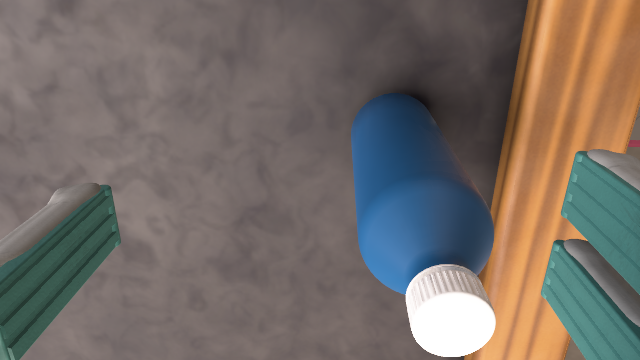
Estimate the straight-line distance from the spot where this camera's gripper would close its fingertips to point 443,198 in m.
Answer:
0.088

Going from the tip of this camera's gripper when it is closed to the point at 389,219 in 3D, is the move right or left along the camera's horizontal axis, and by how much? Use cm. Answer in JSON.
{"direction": "right", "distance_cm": 2.7}

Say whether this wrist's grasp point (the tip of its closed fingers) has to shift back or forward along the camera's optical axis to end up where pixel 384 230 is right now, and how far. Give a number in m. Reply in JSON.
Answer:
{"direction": "forward", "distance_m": 0.077}

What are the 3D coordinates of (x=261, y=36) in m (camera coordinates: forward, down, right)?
(0.343, -0.104, -0.043)

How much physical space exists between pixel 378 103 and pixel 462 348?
0.659 ft

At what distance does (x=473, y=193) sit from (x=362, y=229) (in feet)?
0.172

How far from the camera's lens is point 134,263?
429 mm

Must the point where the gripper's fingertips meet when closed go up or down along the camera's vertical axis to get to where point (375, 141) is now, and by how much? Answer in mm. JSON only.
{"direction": "up", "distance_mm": 33}

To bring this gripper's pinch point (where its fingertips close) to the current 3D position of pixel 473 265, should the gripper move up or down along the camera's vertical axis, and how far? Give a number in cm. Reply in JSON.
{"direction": "down", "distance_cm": 2.5}

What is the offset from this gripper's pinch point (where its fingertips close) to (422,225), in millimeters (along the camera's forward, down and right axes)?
(67, 8, 39)

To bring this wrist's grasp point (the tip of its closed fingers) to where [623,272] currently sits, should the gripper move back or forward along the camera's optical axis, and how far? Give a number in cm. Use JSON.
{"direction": "back", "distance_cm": 3.1}

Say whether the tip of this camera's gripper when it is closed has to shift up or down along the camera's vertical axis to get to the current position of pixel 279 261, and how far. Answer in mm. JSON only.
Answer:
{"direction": "down", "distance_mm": 62}

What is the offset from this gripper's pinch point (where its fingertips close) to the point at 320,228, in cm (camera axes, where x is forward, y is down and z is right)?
(27.7, 3.1, -0.3)

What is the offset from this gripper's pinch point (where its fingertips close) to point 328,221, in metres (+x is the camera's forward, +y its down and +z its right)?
(0.274, 0.025, 0.004)

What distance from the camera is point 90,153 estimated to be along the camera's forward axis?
386mm

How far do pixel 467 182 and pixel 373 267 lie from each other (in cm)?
5.9

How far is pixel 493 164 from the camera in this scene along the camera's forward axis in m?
0.377

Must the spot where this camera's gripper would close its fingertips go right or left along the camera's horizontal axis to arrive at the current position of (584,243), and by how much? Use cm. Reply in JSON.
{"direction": "right", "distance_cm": 6.6}

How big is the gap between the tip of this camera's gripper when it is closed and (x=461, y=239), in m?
0.086

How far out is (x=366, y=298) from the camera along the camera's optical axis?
43.5 centimetres
